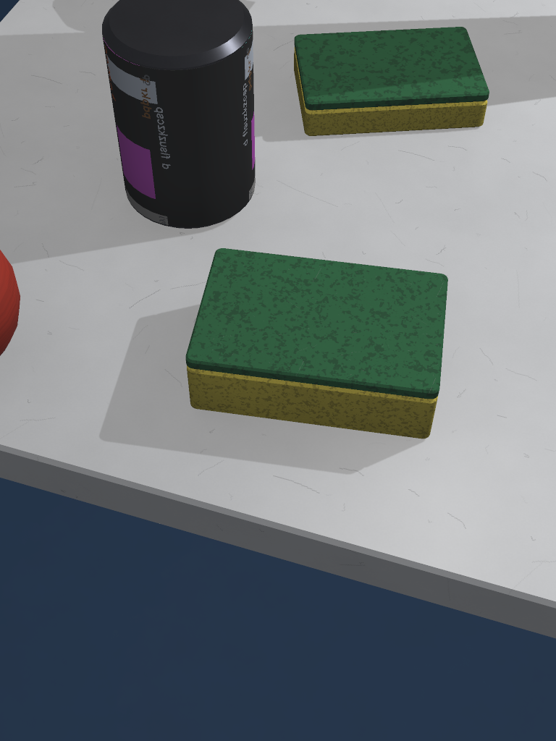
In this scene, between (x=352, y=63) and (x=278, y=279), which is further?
(x=352, y=63)

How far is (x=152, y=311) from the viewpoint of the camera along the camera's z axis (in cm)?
52.0

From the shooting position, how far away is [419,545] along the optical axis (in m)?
0.435

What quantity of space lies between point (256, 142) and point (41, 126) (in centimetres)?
13.2

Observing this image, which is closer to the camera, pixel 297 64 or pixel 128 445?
pixel 128 445

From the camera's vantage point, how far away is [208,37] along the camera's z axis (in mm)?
482

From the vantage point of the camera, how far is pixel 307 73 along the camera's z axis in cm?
60.7

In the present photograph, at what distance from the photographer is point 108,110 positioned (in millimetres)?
625

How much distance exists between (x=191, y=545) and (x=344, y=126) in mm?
958

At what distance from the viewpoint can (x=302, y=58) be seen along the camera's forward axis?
0.616 meters

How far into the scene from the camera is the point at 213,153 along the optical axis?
51.7 centimetres

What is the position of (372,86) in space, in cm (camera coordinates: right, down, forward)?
(5.6, -16.9, 59.9)

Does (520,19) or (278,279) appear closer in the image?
(278,279)

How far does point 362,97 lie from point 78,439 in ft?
0.883

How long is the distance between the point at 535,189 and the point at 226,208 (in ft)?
0.587

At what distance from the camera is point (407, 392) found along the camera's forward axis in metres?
0.443

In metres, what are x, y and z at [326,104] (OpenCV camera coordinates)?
(0.029, -0.156, 0.590)
